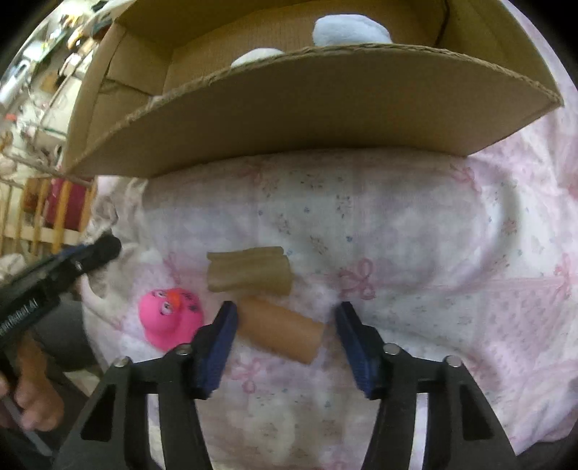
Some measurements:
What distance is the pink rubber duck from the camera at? 11.3 centimeters
